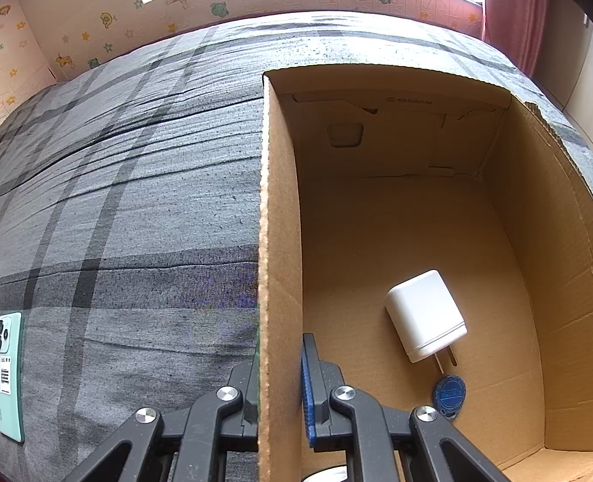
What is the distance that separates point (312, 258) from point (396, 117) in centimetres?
13.7

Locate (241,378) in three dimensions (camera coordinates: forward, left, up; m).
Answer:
(0.083, 0.019, -0.048)

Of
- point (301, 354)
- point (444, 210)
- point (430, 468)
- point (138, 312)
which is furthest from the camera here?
point (444, 210)

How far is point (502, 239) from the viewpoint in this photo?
198 millimetres

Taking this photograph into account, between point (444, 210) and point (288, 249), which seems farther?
point (444, 210)

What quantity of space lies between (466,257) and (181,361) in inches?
9.54

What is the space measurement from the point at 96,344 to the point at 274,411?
7.89 inches

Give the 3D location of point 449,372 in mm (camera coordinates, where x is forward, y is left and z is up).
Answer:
(149, -110, -89)

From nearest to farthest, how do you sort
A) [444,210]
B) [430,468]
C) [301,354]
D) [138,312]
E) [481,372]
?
[430,468] < [301,354] < [481,372] < [138,312] < [444,210]

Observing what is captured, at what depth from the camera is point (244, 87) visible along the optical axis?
0.37 metres

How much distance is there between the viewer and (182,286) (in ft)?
0.65

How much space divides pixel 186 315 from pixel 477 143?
0.998 feet

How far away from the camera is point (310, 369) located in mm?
89

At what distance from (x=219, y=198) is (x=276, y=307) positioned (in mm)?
186

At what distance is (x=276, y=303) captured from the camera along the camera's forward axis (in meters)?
0.08

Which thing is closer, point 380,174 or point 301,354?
point 301,354

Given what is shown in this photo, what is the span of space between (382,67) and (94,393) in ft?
1.11

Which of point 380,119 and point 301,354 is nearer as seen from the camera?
point 301,354

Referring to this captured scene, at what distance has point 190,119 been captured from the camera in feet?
1.10

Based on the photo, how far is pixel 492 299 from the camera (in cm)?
17.3

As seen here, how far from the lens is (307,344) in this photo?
0.11 meters

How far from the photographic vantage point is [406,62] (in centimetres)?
40.9

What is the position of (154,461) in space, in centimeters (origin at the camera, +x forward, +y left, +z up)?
(4.5, 3.7, -5.7)
